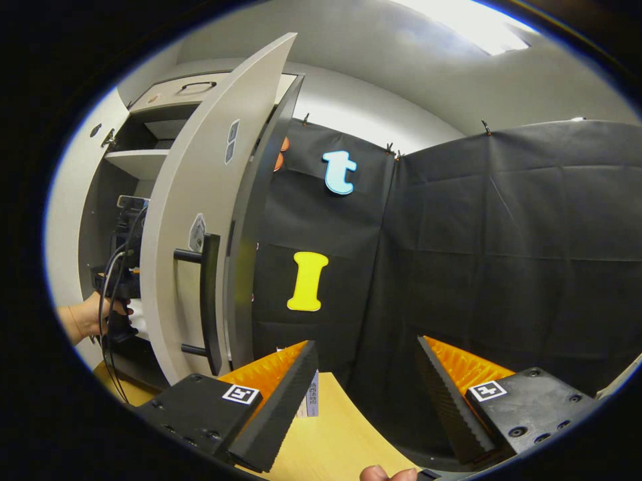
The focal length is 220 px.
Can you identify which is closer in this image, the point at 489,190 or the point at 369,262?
the point at 489,190

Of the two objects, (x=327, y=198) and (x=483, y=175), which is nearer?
(x=483, y=175)

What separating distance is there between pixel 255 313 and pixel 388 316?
2.142 feet

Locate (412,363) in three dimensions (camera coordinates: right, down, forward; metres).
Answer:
(0.381, 0.632, 0.755)

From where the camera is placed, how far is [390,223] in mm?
1140

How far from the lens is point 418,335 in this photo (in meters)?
0.77

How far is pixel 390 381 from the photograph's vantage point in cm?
83.5

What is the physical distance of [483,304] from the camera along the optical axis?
0.55m

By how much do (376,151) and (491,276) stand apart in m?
1.10

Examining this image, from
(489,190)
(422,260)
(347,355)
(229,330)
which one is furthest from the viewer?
(347,355)

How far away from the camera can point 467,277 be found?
25.21 inches

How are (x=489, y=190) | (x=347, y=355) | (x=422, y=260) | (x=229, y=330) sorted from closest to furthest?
(x=229, y=330) < (x=489, y=190) < (x=422, y=260) < (x=347, y=355)

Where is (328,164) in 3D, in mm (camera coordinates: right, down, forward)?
(25, -473, 1110)

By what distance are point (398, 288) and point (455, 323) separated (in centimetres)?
36.6

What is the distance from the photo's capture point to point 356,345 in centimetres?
110.9

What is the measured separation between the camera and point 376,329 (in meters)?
1.02

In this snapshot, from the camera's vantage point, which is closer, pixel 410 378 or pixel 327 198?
pixel 410 378

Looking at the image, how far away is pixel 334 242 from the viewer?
1.11 meters

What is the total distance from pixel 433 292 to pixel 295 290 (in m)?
0.64

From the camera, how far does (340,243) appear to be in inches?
44.10

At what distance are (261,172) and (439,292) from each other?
785 mm

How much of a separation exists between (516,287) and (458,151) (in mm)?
763

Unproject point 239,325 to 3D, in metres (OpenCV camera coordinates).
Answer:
(-0.176, 0.192, 0.388)
